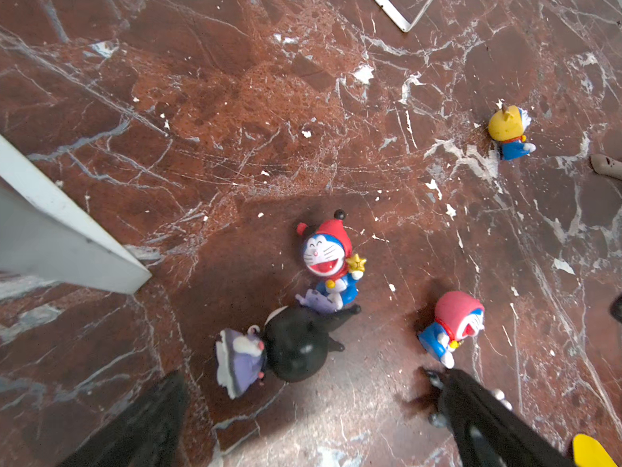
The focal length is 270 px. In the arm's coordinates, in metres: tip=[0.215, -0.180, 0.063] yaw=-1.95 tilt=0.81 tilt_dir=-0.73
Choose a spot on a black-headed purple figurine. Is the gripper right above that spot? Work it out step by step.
Black-headed purple figurine: pixel (287, 351)
Going straight down, the gripper lands at: (294, 374)
Error right in the image ≈ -0.004 m
Error up in the image ≈ 0.009 m
Image right, in the arm's axes = (cos(yaw), sin(yaw)) = (cos(-1.95), sin(-1.95)) = (-0.370, -0.929)
Image up, in the arm's axes = (-sin(yaw), cos(yaw)) = (0.929, -0.370)
Move = error right × image right + error up × image up = -0.004 × (-0.370, -0.929) + 0.009 × (0.929, -0.370) = (0.010, 0.000) m
New position = tip + move = (0.215, -0.180) + (0.010, 0.000) = (0.225, -0.180) m
Length of the move = √(0.010² + 0.000²) = 0.010 m
Lined up (within 0.02 m)? 0.010 < 0.02, so yes
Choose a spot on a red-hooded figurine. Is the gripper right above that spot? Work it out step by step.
Red-hooded figurine: pixel (329, 253)
Going straight down, the gripper lands at: (294, 374)
Error right in the image ≈ 0.020 m
Error up in the image ≈ 0.052 m
Image right, in the arm's axes = (cos(yaw), sin(yaw)) = (cos(-1.95), sin(-1.95)) = (-0.370, -0.929)
Image up, in the arm's axes = (-sin(yaw), cos(yaw)) = (0.929, -0.370)
Move = error right × image right + error up × image up = 0.020 × (-0.370, -0.929) + 0.052 × (0.929, -0.370) = (0.041, -0.038) m
New position = tip + move = (0.215, -0.180) + (0.041, -0.038) = (0.256, -0.218) m
Length of the move = √(0.041² + (-0.038)²) = 0.056 m
Lined up (within 0.02 m)? 0.056 ≥ 0.02, so no
